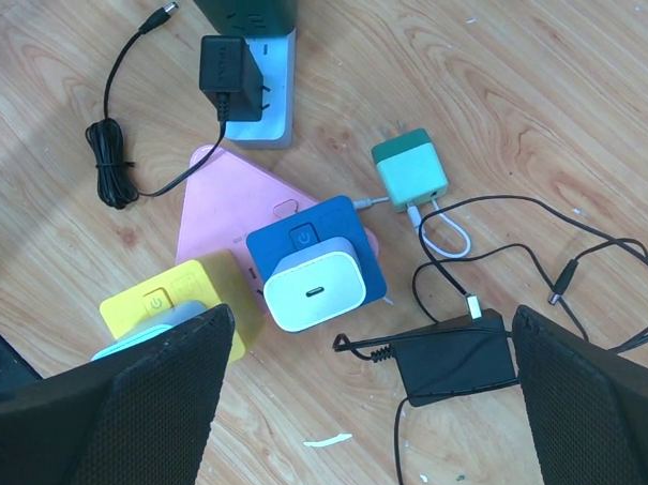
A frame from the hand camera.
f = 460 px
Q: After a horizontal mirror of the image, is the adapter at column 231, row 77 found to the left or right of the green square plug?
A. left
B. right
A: B
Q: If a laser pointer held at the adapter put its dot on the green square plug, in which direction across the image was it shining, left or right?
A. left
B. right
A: B
